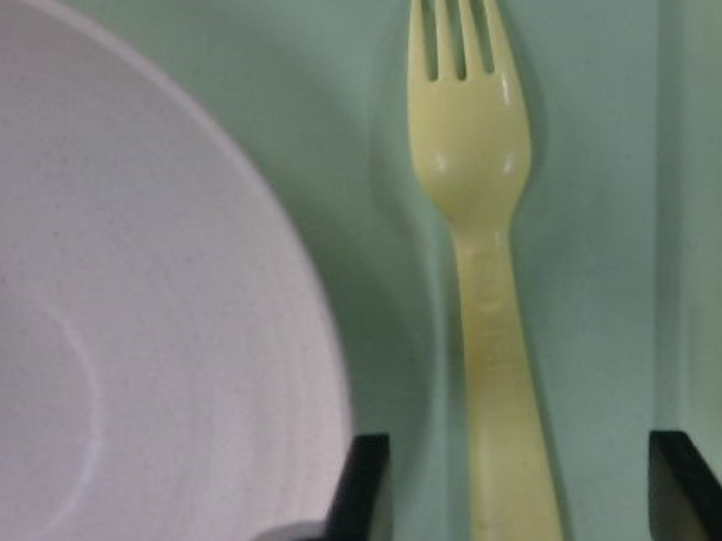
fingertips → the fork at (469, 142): 2.8 in
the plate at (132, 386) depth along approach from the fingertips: 0.7 in
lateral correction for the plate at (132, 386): left
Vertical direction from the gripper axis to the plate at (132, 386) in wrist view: up
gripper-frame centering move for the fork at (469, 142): 0.4 in to the left and 2.7 in up
